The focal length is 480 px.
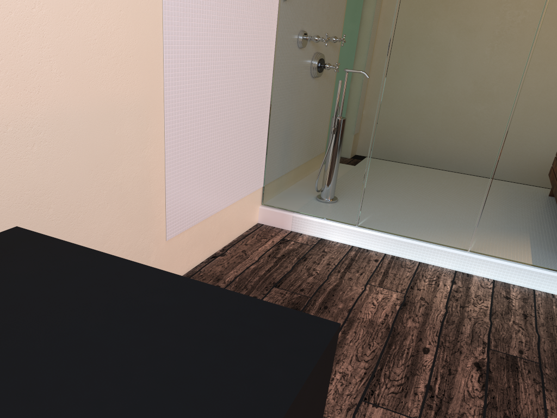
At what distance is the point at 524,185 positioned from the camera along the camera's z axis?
2.56 meters

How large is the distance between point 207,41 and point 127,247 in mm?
1003

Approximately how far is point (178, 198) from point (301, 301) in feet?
2.60

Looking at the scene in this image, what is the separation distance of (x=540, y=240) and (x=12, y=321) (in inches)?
103

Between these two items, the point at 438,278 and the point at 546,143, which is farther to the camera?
the point at 438,278

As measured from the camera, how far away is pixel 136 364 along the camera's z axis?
73 centimetres

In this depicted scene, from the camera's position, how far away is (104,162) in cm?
179

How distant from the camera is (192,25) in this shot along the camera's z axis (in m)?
2.08

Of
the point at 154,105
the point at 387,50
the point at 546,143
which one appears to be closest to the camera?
the point at 154,105

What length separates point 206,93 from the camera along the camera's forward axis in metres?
2.31

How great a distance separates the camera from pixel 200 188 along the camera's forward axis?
248 cm

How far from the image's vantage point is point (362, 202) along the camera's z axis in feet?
9.75

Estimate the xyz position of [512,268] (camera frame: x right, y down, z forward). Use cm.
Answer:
(132, 23, 273)

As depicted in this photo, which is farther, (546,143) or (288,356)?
(546,143)

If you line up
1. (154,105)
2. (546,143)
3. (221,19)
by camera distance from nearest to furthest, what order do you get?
(154,105), (221,19), (546,143)

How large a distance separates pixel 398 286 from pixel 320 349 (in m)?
1.94

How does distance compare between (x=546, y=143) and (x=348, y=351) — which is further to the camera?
(x=546, y=143)

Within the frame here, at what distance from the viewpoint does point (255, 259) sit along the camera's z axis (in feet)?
9.18

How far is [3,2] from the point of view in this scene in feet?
4.27

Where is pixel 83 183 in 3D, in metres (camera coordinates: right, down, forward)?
(-0.70, -0.16, 1.72)

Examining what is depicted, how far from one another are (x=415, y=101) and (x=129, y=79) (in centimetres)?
155

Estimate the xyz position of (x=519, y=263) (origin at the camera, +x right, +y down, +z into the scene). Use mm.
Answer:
(1369, 198, 2741)

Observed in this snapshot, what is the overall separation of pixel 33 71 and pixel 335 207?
199cm
